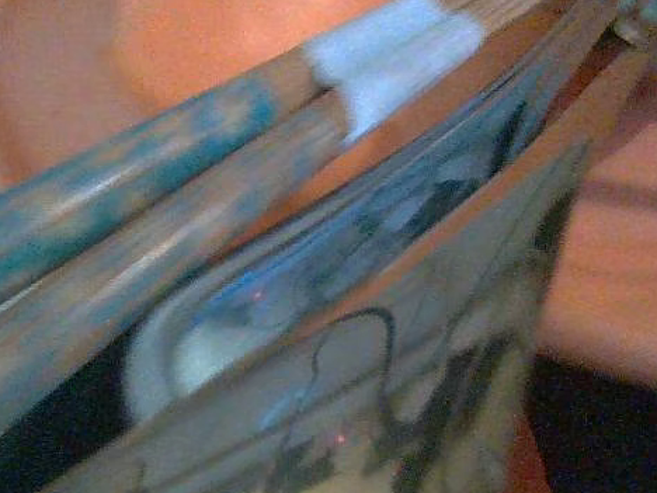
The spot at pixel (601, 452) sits 0.07 meters from the camera.
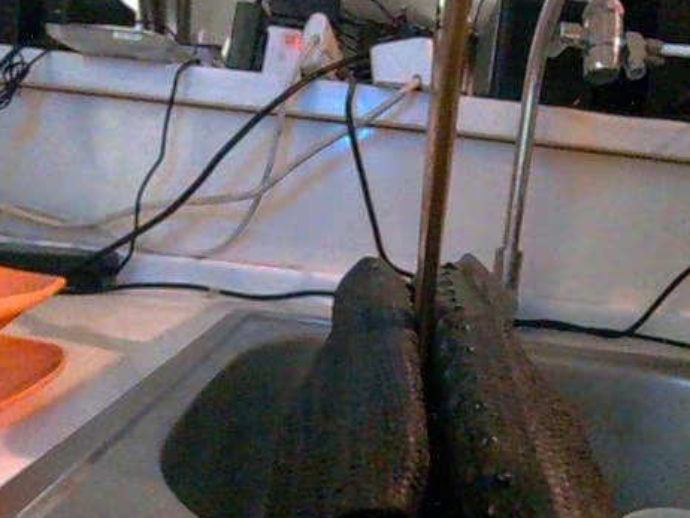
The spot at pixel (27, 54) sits 0.61 meters from the camera.
